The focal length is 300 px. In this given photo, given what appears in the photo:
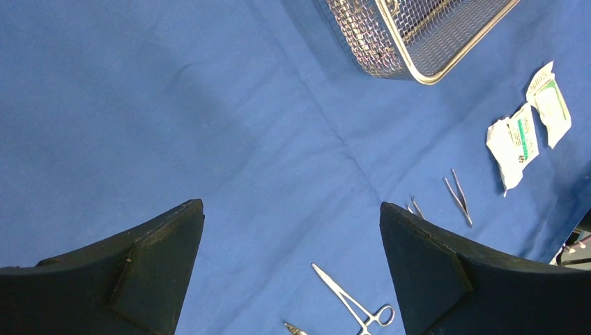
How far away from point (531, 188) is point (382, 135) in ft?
1.060

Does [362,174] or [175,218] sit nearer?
[175,218]

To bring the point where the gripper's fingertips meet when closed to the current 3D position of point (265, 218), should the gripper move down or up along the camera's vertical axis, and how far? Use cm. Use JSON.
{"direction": "down", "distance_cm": 2.7}

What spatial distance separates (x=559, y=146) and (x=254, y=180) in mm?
506

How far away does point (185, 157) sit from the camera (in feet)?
0.772

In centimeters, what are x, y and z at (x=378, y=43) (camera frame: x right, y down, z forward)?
(6.5, -9.8, 23.4)

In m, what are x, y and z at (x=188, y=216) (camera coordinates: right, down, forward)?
(-0.045, 0.020, 0.128)

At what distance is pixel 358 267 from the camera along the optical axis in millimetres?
341

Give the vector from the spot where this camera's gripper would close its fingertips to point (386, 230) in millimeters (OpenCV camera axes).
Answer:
(44, 10, -12)

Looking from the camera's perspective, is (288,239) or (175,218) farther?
(288,239)

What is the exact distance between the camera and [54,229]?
0.207 m

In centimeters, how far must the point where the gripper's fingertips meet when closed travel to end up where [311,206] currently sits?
14.8

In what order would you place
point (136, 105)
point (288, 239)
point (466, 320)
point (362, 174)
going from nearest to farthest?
point (466, 320) → point (136, 105) → point (288, 239) → point (362, 174)

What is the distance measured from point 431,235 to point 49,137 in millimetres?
232

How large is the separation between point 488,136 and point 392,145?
6.49 inches

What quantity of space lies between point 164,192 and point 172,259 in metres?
0.135

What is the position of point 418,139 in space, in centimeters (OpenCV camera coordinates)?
(13.9, -3.3, 33.9)

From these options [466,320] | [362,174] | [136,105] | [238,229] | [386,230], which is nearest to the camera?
[466,320]

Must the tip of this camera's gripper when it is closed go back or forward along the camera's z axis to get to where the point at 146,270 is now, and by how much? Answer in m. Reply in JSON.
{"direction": "back", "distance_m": 0.057}

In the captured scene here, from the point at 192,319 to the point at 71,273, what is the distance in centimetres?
23.7

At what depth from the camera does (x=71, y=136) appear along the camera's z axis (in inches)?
7.88

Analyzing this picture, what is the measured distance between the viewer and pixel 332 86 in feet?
0.911

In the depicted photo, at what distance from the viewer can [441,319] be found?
87 mm

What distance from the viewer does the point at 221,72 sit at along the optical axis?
0.234 meters

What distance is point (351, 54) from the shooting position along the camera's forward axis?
280mm

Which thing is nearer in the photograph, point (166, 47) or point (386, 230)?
point (386, 230)

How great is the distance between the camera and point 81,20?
0.623 ft
